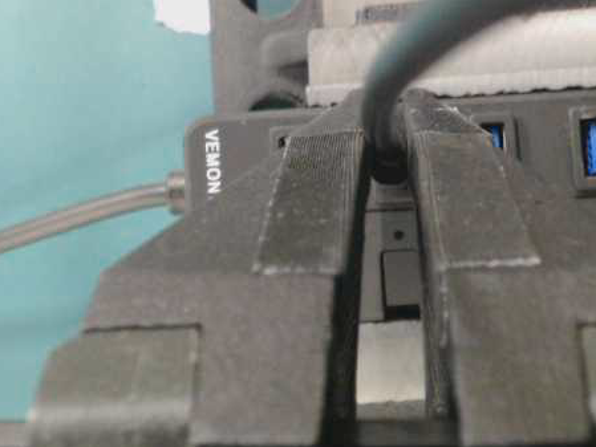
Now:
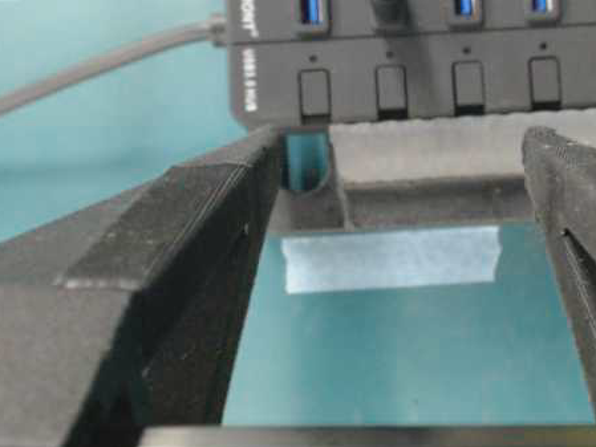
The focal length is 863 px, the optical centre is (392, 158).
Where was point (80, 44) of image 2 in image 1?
[21, 176]
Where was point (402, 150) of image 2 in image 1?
[416, 360]
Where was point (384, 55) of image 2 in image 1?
[391, 235]
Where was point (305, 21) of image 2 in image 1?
hidden
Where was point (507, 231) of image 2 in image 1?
hidden
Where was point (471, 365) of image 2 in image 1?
out of view
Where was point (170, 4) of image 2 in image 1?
[129, 126]
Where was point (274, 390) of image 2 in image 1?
out of view
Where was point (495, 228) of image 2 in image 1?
hidden
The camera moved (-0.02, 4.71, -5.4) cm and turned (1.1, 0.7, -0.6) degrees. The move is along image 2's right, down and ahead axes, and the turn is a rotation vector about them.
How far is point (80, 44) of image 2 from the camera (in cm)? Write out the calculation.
In image 1: (21, 176)
Lens distortion: small
Corrected for the turn = (21, 176) rotated by (-1.1, -0.7, 0.6) degrees = (8, 189)
Shift in y = 189 - 44 = 145 px
Pixels from centre = 189 - 158 = 31 px
Depth = (focal length * move down - pixels from centre * move ahead) / shift = (863 * 4.71 - 31 * (-5.4)) / 145 = (4064.73 - (-167.4)) / 145 = 4232.13 / 145 = 29.2 cm
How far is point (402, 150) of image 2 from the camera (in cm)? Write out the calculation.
In image 1: (416, 360)
Lens distortion: small
Corrected for the turn = (416, 360) rotated by (-1.1, -0.7, 0.6) degrees = (403, 378)
Shift in y = 378 - 150 = 228 px
Pixels from centre = 378 - 158 = 220 px
Depth = (focal length * move down - pixels from centre * move ahead) / shift = (863 * 4.71 - 220 * (-5.4)) / 228 = (4064.73 - (-1188)) / 228 = 5252.73 / 228 = 23.0 cm
